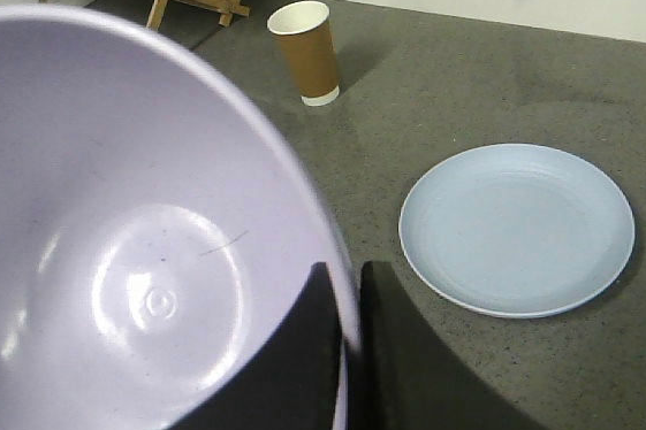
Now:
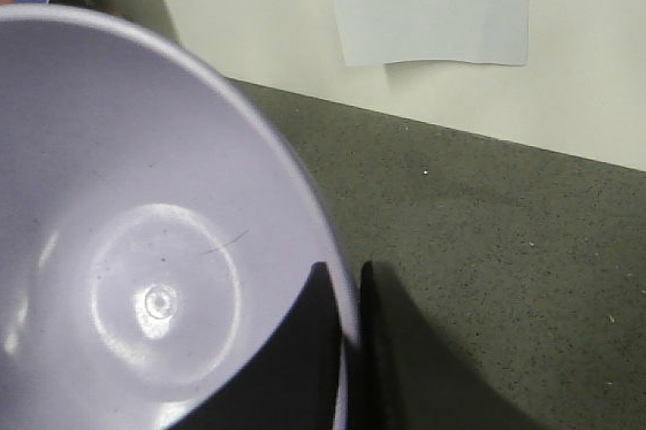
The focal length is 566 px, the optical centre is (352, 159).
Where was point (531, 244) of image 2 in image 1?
out of view
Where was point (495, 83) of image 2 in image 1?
out of view
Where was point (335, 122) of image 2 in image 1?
[459, 30]
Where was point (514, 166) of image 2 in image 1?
[633, 56]
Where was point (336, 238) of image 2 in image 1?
moved
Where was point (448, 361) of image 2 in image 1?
on the gripper
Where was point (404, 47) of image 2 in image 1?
out of view
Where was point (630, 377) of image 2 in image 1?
out of view
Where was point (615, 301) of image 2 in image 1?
out of view
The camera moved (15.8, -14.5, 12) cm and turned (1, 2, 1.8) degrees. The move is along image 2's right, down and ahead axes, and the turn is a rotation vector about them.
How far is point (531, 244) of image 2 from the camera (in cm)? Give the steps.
Same point in image 1: out of view, so can't triangulate
Depth by eye ≈ 57.6 cm
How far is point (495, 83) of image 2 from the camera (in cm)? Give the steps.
Same point in image 1: out of view, so can't triangulate
Depth by eye ≈ 65.6 cm
